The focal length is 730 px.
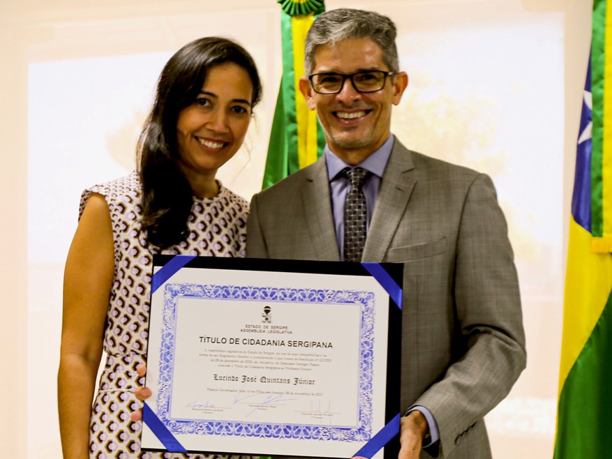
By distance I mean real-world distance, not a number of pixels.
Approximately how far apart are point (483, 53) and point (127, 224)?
1653 millimetres

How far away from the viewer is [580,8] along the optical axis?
2.70 meters

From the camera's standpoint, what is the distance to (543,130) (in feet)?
8.90

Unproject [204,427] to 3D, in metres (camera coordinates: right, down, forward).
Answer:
(-0.20, 0.40, 1.46)

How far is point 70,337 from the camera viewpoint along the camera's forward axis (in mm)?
1719

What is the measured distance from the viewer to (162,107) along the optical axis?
5.97 feet

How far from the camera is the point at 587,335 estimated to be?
94.0 inches

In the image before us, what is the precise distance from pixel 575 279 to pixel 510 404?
59 cm

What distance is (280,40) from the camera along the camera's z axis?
2.93 metres

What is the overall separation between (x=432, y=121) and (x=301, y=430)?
165 cm

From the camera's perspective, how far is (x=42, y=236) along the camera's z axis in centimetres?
310

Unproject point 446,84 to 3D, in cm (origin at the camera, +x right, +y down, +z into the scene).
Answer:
(54, -55, 279)

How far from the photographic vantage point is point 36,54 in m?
3.12

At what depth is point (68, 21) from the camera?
3.11 m

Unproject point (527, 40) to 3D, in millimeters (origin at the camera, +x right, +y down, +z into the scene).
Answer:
(828, -707, 2733)

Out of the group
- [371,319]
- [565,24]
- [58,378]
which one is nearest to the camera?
[371,319]

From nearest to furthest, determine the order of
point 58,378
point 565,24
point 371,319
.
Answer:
point 371,319 < point 58,378 < point 565,24

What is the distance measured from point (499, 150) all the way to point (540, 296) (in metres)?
0.57

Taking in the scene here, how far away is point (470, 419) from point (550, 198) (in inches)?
56.3

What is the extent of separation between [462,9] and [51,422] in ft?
7.80

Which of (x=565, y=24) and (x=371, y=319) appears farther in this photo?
(x=565, y=24)

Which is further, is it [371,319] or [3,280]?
[3,280]

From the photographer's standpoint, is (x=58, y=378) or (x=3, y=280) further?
(x=3, y=280)
